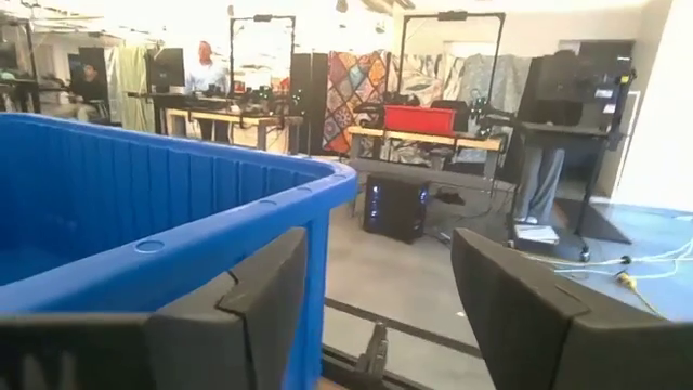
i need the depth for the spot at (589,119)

That's 2.66 m.

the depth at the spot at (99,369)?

0.03 m, roughly.

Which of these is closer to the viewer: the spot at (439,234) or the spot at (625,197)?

Going with the spot at (439,234).

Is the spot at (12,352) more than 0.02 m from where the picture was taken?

yes

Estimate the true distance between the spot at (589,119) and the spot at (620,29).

Somewhere around 2.78 m.

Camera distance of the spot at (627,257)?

2.73 m.

